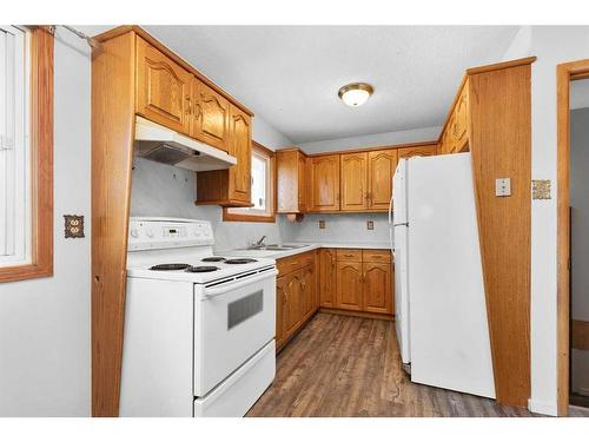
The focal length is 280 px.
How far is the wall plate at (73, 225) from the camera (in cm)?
137.3
